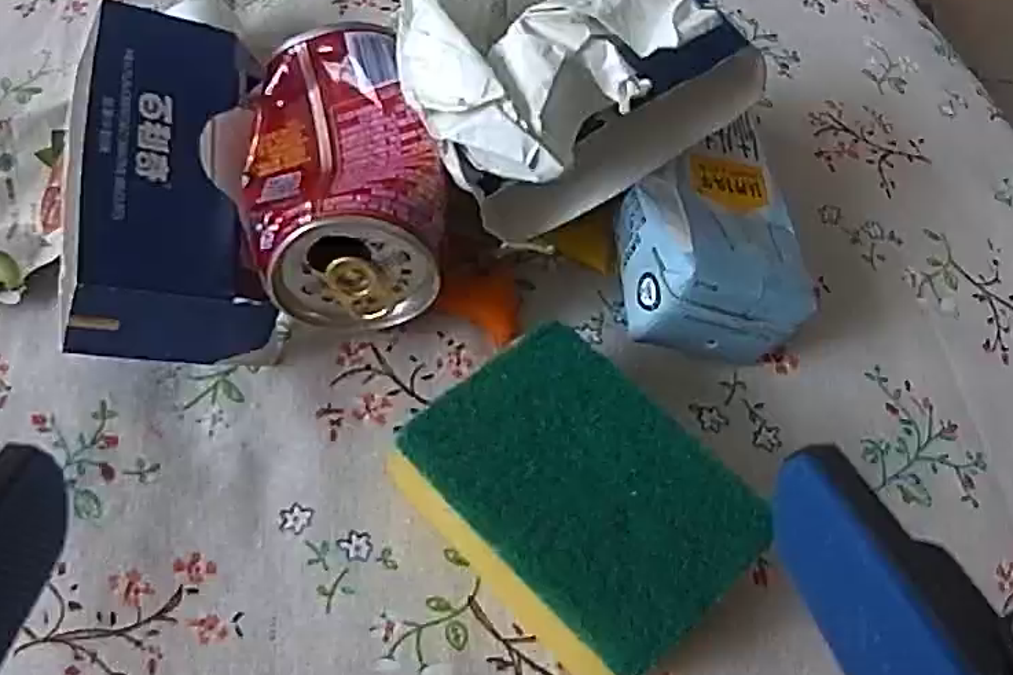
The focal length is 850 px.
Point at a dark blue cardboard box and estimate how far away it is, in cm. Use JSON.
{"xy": [154, 193], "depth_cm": 22.7}
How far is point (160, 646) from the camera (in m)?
0.191
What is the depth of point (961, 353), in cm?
24.9
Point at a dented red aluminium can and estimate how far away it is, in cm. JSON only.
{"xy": [349, 200], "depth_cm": 22.2}
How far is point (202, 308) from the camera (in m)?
0.228
